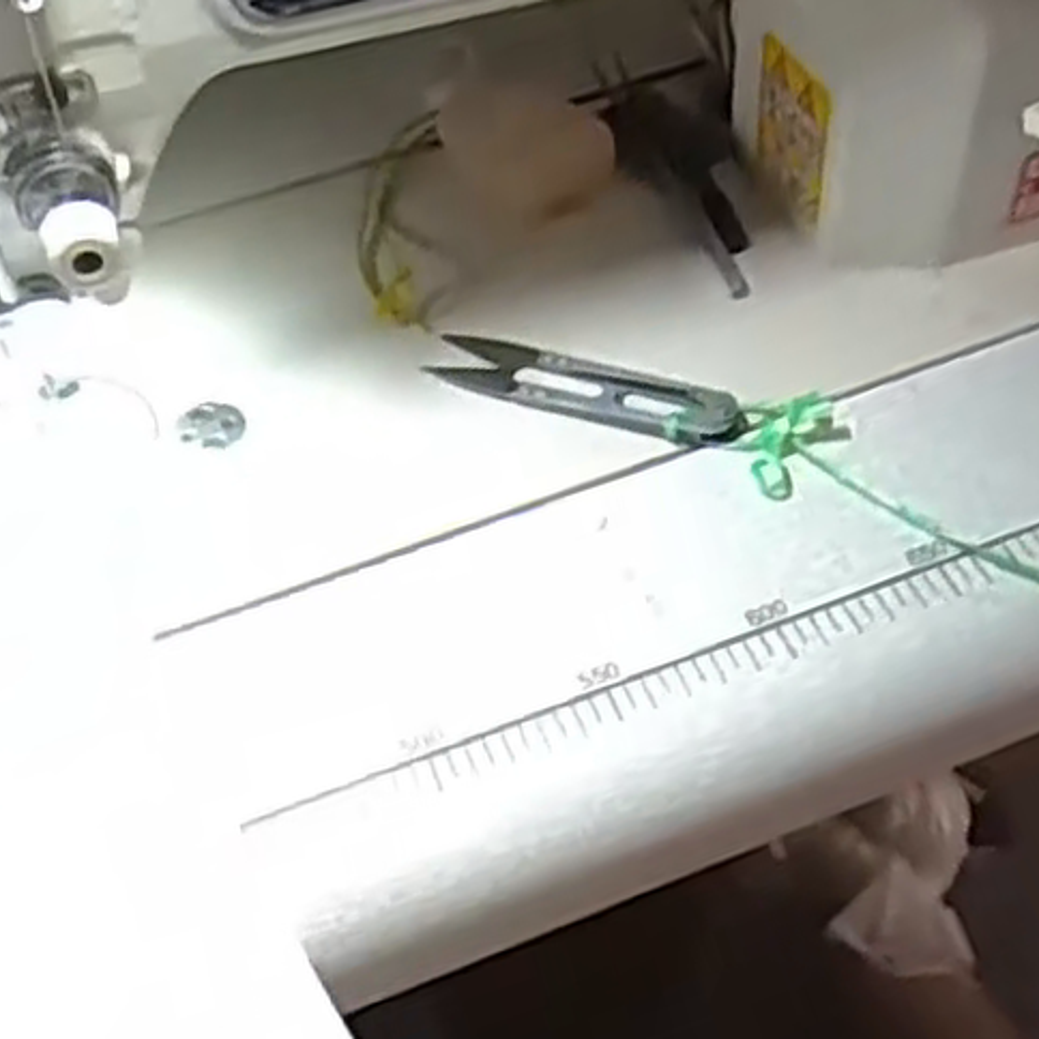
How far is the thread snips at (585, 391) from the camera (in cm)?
44.5
